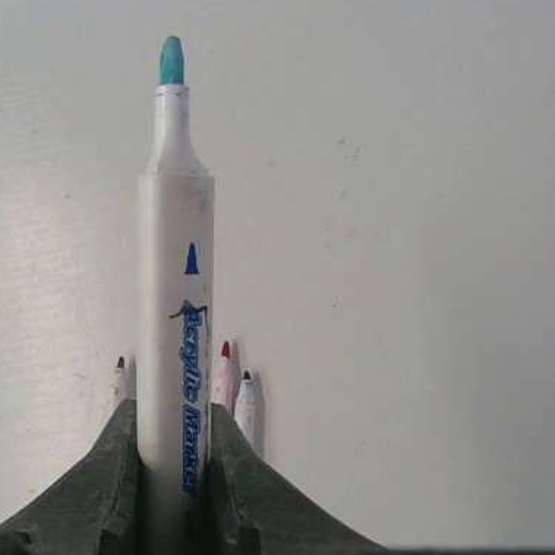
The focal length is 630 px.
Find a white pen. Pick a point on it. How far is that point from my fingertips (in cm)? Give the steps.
Where the fingertips would meet: pixel (177, 414), depth ≈ 14.9 cm
White pen: pixel (176, 182), depth ≈ 9.5 cm
Ahead = object depth - fingertip depth = 9.5 - 14.9 = -5.4 cm
Right of the fingertips ≈ 0.0 cm
Down from the fingertips ≈ -4.1 cm
Straight-line distance = √(ahead² + right² + down²) = √((-5.4)² + 0.0² + (-4.1)²) = 6.8 cm
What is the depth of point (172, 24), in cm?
28.7
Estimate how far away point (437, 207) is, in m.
0.25
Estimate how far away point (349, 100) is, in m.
0.26
